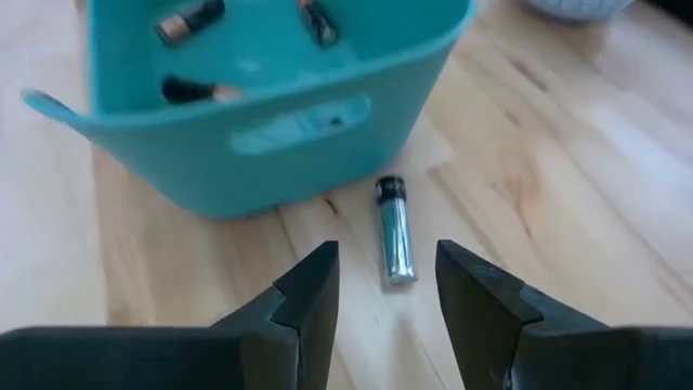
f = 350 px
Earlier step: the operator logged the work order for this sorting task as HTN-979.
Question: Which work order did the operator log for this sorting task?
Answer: HTN-979

Question: How far is the battery at <394, 229> from me, looking through this camera?
Answer: About 15.5 centimeters.

Question: Judging by the image, how wide do you think the battery at <394, 229> is?
Answer: About 1.2 centimeters.

Question: Determine the length of the battery at <394, 229>.
Answer: About 5.0 centimeters.

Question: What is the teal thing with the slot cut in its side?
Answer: A plastic bin

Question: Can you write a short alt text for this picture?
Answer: A robot gripper hovers over a wooden table with a teal bin and small cylinders that look like batteries.

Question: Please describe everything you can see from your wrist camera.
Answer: Two black gripper fingers reach in from the bottom of the view over a light wooden surface with darker grain. A teal plastic bin with a cut-out handle holds a few small battery-like cylinders, and another one lies on the table between the fingers. Part of a pale, blurred object shows at the top right edge.

